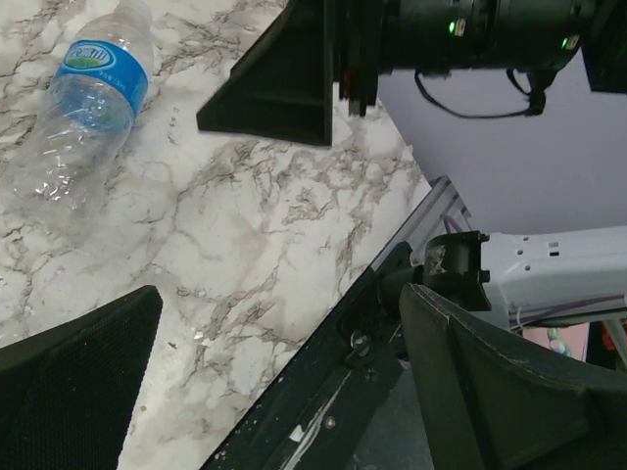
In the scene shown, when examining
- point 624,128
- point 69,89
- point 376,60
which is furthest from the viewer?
point 624,128

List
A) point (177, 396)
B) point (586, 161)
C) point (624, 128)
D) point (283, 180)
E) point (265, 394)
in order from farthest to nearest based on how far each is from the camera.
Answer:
point (586, 161), point (624, 128), point (283, 180), point (265, 394), point (177, 396)

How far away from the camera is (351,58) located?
22.3 cm

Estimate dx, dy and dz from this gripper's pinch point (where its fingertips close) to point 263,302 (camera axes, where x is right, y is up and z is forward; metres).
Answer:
(-0.039, -0.048, 0.282)

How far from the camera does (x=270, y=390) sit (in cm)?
40.7

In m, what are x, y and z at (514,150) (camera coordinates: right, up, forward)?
(0.321, 0.135, 0.687)

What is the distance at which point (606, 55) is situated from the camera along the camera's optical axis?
0.210 m

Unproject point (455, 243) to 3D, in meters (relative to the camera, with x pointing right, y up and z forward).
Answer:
(0.155, -0.009, 0.472)

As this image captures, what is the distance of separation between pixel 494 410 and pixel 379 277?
0.475 metres

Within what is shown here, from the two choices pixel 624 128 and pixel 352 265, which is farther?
pixel 624 128

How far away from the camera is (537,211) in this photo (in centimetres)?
71.8

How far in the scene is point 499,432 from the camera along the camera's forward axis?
0.267 feet

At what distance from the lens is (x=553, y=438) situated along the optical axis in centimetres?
6.4

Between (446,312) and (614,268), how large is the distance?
13.95 inches

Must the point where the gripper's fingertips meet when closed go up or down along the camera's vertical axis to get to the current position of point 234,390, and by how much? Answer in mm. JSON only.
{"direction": "down", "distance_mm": 121}

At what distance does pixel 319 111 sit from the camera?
0.742 feet

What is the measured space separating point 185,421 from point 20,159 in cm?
24.5

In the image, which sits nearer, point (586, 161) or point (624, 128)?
point (624, 128)

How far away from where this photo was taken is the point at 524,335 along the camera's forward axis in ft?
2.604

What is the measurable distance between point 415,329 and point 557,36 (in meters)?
0.178

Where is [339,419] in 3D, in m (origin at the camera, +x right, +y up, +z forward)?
(0.027, -0.197, 0.449)

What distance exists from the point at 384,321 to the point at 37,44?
1.490 ft

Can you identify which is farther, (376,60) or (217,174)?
(217,174)

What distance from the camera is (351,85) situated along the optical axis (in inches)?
9.21

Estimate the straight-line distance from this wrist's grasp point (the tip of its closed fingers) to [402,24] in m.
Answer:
0.156

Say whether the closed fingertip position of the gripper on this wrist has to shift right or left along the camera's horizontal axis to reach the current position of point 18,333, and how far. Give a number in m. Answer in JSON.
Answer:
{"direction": "left", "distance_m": 0.192}

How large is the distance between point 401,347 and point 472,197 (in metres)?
0.352
